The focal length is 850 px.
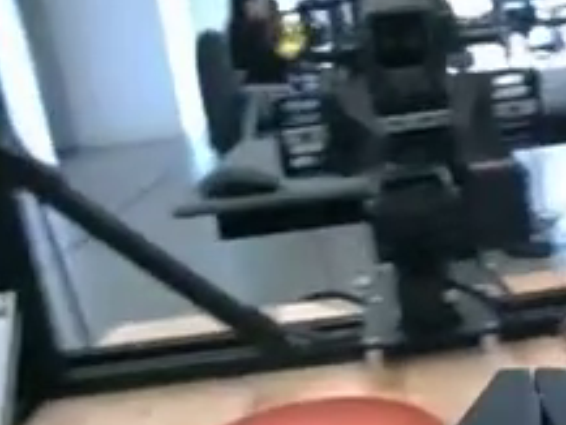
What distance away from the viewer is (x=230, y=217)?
1.267 m

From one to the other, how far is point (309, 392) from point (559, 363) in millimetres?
215

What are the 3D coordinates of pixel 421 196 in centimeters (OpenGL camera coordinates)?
(12.2, 1.4, -73.8)

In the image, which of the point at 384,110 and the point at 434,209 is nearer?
the point at 384,110

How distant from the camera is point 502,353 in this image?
0.727 meters

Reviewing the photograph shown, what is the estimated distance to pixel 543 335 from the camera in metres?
0.743

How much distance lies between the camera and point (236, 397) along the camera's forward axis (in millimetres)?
752

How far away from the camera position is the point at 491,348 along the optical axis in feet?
2.410

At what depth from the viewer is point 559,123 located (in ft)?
3.821

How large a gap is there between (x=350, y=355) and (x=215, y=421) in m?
0.136

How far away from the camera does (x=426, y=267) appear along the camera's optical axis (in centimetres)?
76.2

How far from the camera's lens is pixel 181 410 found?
0.744 m

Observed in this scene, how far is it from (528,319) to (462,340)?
0.065 m

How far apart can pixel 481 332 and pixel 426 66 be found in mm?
268

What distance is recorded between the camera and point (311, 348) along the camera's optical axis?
780mm

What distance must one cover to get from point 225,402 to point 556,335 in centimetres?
29.9

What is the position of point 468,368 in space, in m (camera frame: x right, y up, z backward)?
(0.158, -0.134, -0.706)

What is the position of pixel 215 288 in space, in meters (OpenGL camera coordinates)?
(-0.056, -0.068, -0.784)

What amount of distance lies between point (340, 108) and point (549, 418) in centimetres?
48.5
